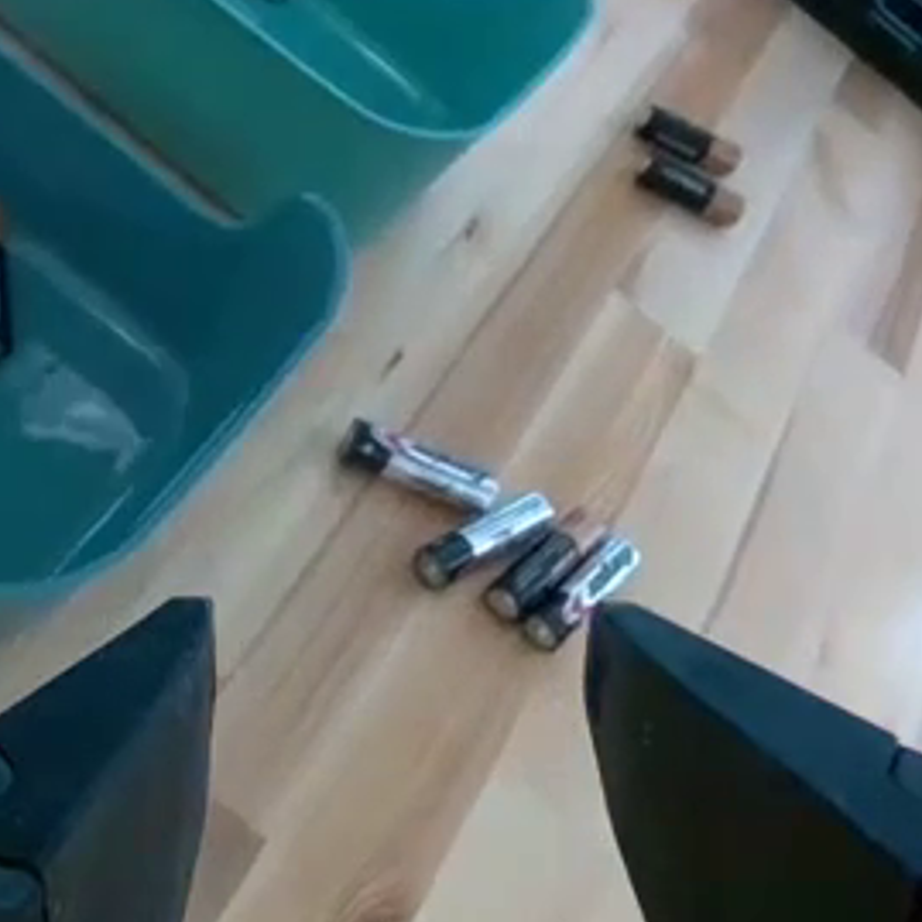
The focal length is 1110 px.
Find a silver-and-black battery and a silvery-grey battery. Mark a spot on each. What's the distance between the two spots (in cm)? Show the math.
Silver-and-black battery: at (378, 450), depth: about 34.0 cm
Silvery-grey battery: at (522, 519), depth: about 34.4 cm
Difference in the image plane: about 5.0 cm
Depth difference = 34.4 - 34.0 = 0.4 cm
Total distance = sqrt(difference in the image plane^2 + depth difference^2) = sqrt(5.0^2 + 0.4^2) = 5.0 cm
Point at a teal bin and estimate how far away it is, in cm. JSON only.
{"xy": [317, 94], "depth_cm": 30.2}
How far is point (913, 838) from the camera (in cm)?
6.2
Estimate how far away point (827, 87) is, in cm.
57.9
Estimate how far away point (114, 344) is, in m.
0.326
